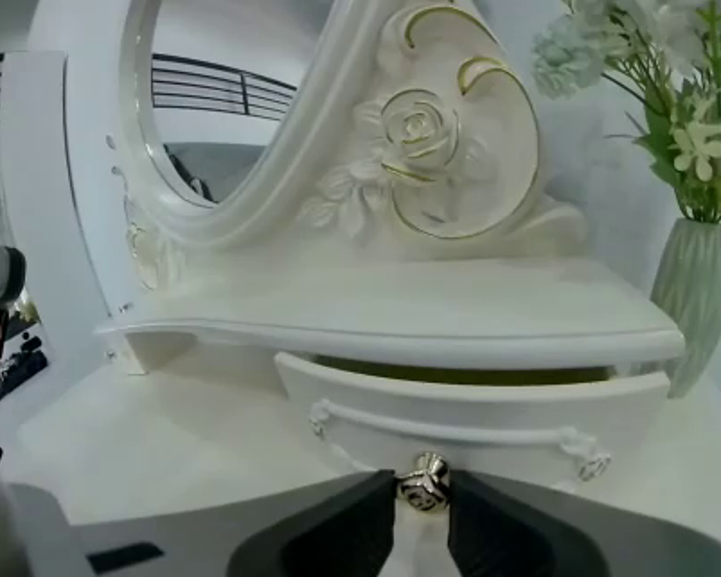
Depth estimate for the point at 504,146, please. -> 16.8 centimeters
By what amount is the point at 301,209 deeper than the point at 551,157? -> 11.8 centimeters
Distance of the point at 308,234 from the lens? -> 28.5 centimeters
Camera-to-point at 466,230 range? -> 20.0 centimeters
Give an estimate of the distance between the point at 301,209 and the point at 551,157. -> 22.3 centimeters
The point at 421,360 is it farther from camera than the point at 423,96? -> no
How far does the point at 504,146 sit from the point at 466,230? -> 6.8 centimeters
